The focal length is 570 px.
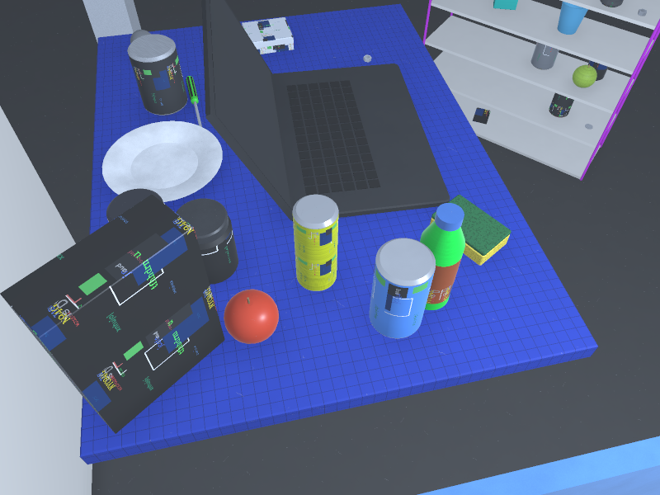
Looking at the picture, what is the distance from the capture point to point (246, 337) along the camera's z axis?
0.659 m

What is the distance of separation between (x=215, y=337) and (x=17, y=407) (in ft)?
1.889

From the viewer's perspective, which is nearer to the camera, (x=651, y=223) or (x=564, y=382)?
(x=564, y=382)

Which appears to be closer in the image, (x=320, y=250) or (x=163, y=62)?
(x=320, y=250)

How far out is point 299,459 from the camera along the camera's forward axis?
137.9 centimetres

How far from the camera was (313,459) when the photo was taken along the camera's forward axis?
1378mm

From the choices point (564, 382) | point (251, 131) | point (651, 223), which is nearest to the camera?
point (251, 131)

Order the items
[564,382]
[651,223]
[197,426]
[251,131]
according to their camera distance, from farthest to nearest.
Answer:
[651,223] → [564,382] → [251,131] → [197,426]

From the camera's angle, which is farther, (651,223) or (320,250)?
(651,223)

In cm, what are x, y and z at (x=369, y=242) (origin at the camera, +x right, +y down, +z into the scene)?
(5.5, -0.6, 79.4)

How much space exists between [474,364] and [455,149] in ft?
1.240

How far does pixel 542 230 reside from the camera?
183.3 centimetres

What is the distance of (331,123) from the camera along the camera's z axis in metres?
0.931

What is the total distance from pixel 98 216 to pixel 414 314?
1.559 feet

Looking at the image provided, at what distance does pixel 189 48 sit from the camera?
3.549 ft

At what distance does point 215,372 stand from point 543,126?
5.305 feet

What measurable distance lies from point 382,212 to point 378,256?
0.684ft

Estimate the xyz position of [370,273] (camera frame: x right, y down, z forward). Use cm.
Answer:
(5.5, 3.5, 76.2)

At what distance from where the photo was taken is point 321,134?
913 millimetres

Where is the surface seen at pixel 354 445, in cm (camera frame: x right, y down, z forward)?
(6.0, 48.6, 140.1)

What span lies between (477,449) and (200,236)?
1025mm

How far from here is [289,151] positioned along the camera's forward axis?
2.920 feet

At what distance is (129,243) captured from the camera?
1.691 feet
